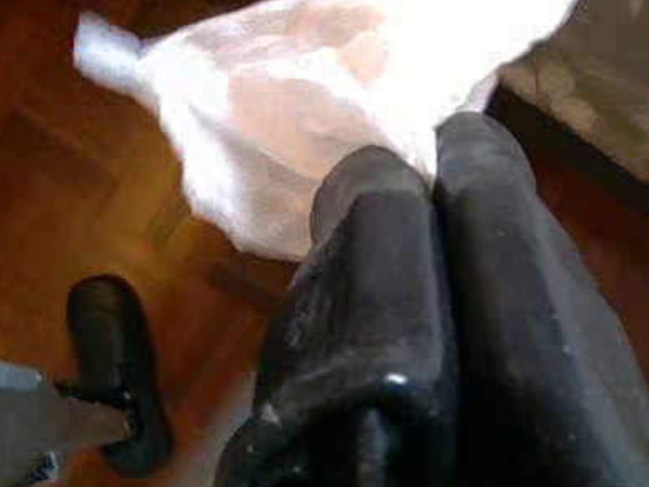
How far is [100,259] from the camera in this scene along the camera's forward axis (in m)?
0.72

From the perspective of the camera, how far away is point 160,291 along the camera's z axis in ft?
2.35

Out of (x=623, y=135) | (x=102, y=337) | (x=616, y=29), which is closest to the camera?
(x=616, y=29)

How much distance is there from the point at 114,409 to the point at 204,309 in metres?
0.14

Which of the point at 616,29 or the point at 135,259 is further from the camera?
the point at 135,259

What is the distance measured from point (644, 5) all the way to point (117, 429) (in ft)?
1.75

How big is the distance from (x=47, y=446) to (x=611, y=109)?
45.0 centimetres

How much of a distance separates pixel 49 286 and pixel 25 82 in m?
0.21

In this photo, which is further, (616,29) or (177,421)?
(177,421)

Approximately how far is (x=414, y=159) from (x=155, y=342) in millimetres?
682

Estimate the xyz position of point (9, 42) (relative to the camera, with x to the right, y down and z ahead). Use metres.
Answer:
(-0.312, -0.201, 0.703)

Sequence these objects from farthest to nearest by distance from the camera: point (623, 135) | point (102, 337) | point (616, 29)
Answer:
point (102, 337) → point (623, 135) → point (616, 29)

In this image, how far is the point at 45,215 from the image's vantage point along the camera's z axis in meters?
0.71

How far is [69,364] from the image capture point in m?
0.73

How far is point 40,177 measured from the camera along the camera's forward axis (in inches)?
27.99

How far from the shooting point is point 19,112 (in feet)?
2.33

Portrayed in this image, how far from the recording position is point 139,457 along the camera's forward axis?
71.1 centimetres

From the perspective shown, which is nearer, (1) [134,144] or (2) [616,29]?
(2) [616,29]

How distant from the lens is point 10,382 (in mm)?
449

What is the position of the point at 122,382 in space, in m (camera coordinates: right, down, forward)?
(-0.198, 0.138, 0.694)

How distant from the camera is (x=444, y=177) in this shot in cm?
7.3

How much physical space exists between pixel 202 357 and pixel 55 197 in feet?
0.72

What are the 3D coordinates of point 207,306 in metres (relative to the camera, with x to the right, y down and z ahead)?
(-0.119, 0.065, 0.715)
